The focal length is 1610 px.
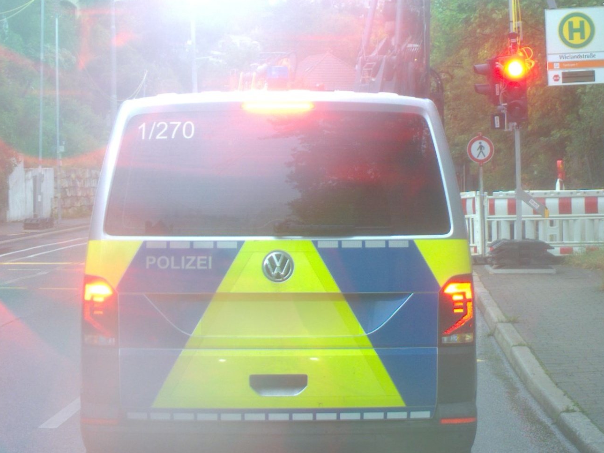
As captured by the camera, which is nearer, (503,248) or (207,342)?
(207,342)

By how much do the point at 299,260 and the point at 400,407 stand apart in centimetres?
78

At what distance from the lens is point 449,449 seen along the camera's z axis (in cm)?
699

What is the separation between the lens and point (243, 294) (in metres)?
7.00

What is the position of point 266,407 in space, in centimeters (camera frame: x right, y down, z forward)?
(-15, 78, 698)

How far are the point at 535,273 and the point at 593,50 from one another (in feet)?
13.4

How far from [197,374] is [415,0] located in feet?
167

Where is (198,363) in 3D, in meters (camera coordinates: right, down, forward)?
(-0.45, 0.59, 6.98)

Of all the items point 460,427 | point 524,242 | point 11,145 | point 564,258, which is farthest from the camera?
point 11,145

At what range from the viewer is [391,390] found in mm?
7002

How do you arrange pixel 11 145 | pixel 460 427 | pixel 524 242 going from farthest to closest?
pixel 11 145, pixel 524 242, pixel 460 427

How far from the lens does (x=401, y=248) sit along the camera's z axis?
701 cm

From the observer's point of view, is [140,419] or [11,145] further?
[11,145]

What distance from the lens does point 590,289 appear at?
19.6 m

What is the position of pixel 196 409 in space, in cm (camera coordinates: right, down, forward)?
(-46, 80, 702)

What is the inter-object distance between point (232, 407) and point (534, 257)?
616 inches

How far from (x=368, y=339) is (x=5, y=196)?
126 feet

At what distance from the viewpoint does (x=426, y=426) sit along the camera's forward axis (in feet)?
23.1

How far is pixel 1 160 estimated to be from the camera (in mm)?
43007

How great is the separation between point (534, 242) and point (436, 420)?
51.0 feet

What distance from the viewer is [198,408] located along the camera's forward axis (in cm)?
699

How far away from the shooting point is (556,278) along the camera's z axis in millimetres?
21424

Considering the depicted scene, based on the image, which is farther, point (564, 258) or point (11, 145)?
point (11, 145)
